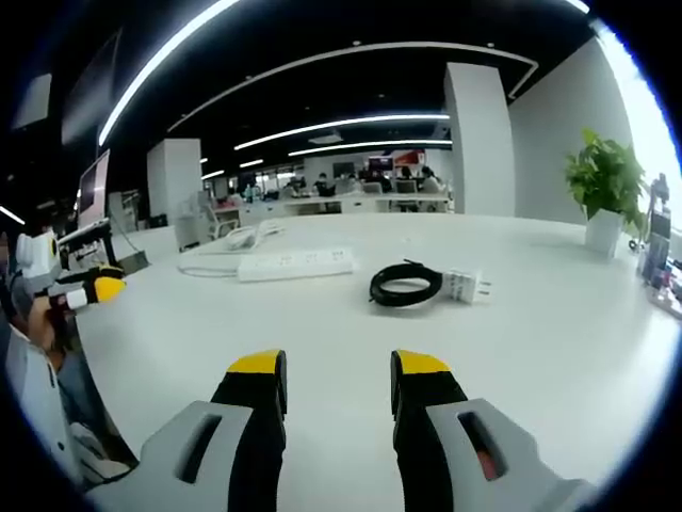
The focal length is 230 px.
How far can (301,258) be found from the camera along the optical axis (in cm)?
38.4

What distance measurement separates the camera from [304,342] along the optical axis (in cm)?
20.7

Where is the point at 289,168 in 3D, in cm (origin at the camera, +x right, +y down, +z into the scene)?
(-123.8, -219.0, 521.2)

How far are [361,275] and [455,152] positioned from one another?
2.869 metres

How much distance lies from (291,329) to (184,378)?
0.415 ft

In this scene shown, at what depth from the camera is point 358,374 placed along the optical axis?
0.161 m

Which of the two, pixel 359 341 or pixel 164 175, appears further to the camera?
pixel 164 175

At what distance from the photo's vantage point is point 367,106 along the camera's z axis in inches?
147.57

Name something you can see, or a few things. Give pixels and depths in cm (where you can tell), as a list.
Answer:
- potted green plant (606, 187)
- white charger (460, 286): 24.5 cm
- coiled black cable (405, 284)
- white power strip (294, 264): 37.4 cm

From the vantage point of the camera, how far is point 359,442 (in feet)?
0.326

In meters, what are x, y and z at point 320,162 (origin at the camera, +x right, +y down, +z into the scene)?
(-0.475, -2.353, 5.325)

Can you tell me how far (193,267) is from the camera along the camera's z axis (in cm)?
47.8

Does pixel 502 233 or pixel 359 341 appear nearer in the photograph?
pixel 359 341

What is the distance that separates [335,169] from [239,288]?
17.575 feet

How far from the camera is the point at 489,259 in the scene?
1.231 feet

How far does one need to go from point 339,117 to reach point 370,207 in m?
2.947

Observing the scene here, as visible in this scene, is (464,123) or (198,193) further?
(198,193)

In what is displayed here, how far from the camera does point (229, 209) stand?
3100 mm
